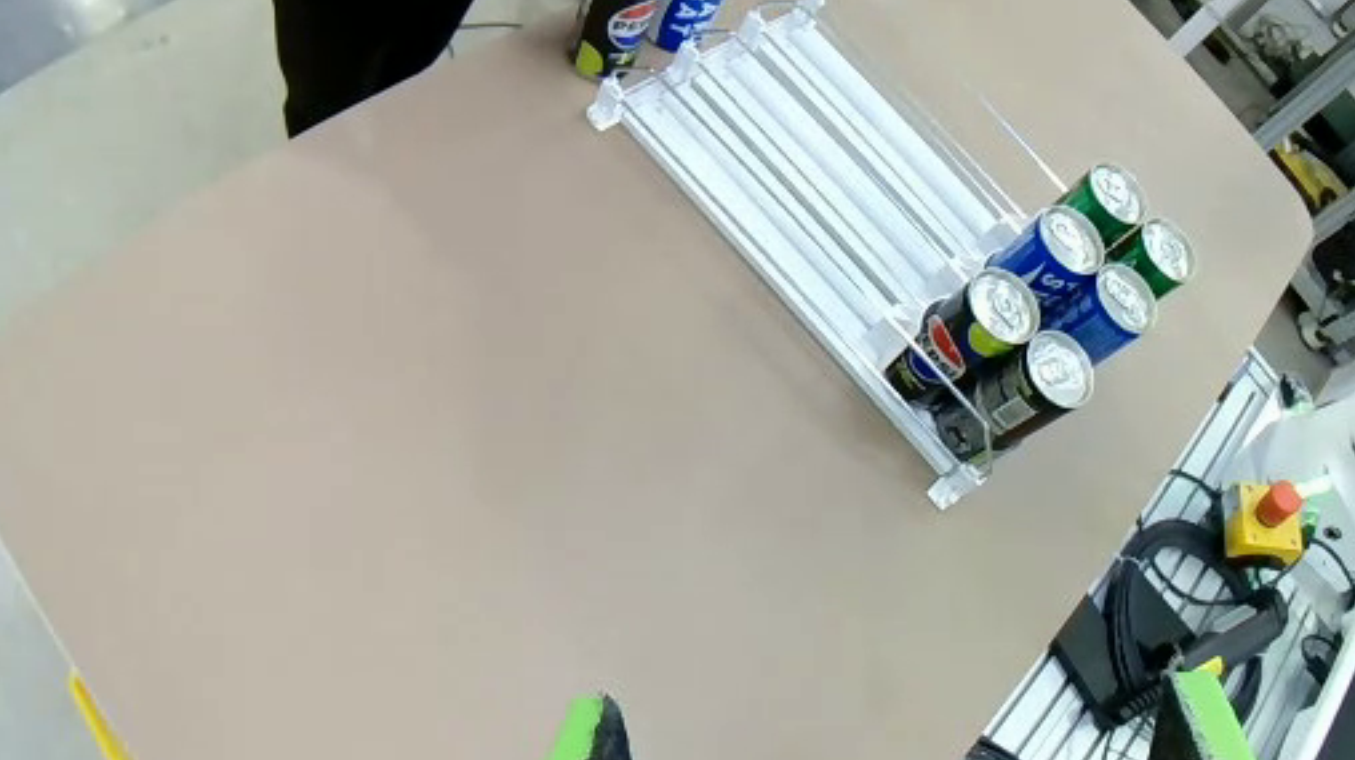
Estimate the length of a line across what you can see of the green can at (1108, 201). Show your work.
Real size: about 4.9 cm
Edges: (1086, 177), (1134, 228)
Size in pixels = sqrt((1134 - 1086)^2 + (228 - 177)^2) = 70 px
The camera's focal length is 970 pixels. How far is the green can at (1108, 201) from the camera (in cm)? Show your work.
Distance = focal length * real size / size in pixels = 970 * 4.9 / 70 = 67.9 cm
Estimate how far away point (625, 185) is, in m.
0.647
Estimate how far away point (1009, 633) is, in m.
0.649
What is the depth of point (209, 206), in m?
0.515
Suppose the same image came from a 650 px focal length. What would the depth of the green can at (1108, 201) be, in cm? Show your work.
Distance = focal length * real size / size in pixels = 650 * 4.9 / 70 = 45.5 cm
